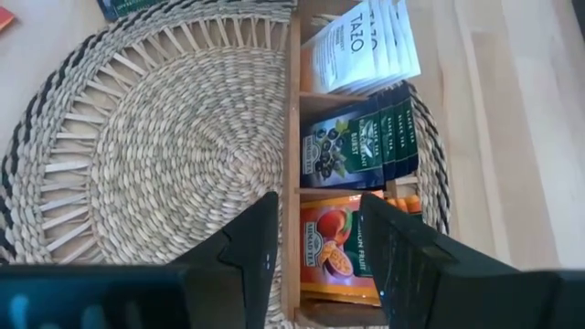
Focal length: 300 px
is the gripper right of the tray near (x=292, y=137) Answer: yes
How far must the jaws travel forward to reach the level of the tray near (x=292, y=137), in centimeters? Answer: 11.1
